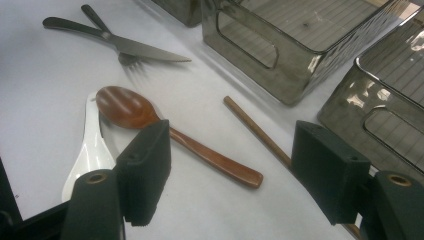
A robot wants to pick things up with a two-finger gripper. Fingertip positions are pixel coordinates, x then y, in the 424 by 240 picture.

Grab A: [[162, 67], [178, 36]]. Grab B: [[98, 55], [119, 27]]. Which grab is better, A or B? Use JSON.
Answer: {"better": "B", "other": "off_balance"}

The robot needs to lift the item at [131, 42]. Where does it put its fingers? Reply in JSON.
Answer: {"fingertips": [[103, 50], [120, 34]]}

